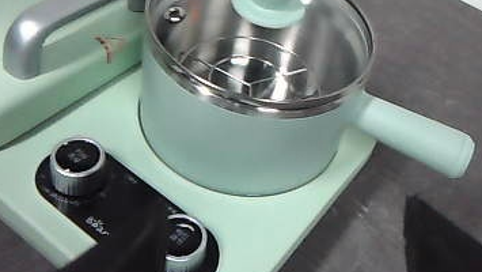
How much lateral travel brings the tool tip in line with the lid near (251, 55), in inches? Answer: About 1.0 in to the left.
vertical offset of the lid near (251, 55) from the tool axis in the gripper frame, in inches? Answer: It's 3.3 in down.
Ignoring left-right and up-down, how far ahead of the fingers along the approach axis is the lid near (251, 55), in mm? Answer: Still 338 mm.
